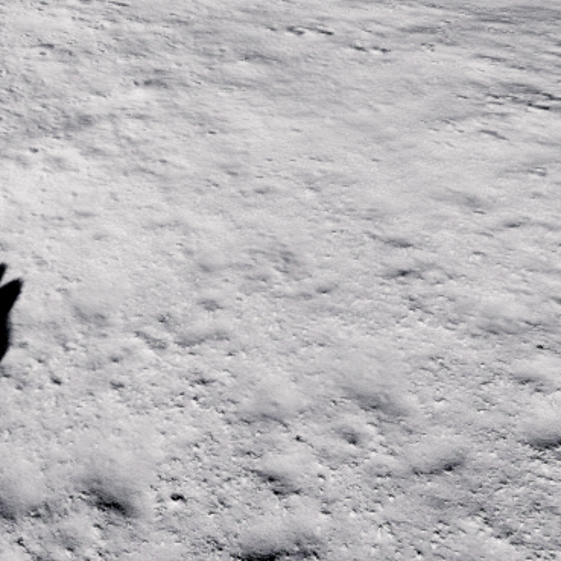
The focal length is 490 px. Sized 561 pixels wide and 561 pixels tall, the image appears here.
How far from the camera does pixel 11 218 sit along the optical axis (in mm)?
12636

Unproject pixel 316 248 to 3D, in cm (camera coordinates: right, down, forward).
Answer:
(77, -65, 1079)

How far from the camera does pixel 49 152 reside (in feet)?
48.4

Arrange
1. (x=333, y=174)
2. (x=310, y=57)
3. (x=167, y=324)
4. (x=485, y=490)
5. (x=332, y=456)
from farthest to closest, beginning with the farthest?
(x=310, y=57), (x=333, y=174), (x=167, y=324), (x=332, y=456), (x=485, y=490)

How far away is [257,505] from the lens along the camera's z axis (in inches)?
255

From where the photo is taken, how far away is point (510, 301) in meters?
8.88

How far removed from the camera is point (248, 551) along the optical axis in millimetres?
5971

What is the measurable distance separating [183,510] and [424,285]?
19.5ft

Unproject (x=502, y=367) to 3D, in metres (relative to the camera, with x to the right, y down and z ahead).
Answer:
(3.51, 1.41, 7.83)

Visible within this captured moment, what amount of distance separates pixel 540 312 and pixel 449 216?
3.22 metres

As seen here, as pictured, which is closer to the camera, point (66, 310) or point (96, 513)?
point (96, 513)

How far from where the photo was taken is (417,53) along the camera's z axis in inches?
715

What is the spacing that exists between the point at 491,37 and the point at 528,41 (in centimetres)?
128

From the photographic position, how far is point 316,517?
623 cm

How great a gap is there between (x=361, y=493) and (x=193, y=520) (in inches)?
91.4

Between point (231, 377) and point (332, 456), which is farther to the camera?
point (231, 377)

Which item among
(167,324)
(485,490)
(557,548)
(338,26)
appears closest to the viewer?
(557,548)

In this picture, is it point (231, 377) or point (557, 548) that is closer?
point (557, 548)

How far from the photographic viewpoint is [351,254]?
34.4 feet

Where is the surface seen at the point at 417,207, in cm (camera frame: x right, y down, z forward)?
(309, -160, 1148)

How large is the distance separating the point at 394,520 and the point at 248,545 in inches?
75.1

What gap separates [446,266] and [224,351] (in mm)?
4666

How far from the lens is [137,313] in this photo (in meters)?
9.72
